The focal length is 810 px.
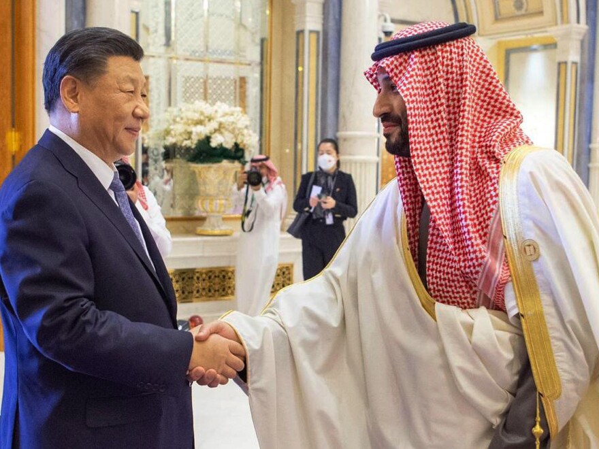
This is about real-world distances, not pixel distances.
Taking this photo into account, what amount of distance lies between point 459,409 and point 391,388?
0.68ft

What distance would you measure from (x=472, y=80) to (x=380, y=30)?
575 centimetres

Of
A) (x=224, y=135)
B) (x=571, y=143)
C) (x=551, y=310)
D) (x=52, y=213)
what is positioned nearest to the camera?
(x=52, y=213)

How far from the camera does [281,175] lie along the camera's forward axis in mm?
7938

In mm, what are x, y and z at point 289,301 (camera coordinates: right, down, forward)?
(-29, 227, 2371)

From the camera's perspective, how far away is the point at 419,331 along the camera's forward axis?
2209 mm

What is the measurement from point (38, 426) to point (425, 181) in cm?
117

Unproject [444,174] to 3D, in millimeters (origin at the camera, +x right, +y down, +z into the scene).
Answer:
(401, -139, 2236)

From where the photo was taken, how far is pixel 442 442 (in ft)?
7.04

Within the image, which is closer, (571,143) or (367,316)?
(367,316)

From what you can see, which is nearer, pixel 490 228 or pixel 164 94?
pixel 490 228

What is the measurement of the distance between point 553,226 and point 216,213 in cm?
545

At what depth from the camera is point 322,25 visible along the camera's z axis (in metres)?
7.59

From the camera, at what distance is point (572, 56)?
9391 millimetres

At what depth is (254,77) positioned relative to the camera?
784 centimetres

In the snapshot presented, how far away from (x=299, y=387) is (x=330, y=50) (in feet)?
18.5

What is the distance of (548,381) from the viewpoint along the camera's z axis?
2010 millimetres

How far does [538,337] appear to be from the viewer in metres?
2.02

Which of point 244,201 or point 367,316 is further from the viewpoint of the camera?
point 244,201

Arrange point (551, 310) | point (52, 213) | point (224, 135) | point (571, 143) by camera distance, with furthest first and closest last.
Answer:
1. point (571, 143)
2. point (224, 135)
3. point (551, 310)
4. point (52, 213)

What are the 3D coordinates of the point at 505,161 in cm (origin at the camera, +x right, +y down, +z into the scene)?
(55, -17, 214)

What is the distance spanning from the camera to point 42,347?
5.57 feet

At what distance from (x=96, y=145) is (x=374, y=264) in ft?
2.84
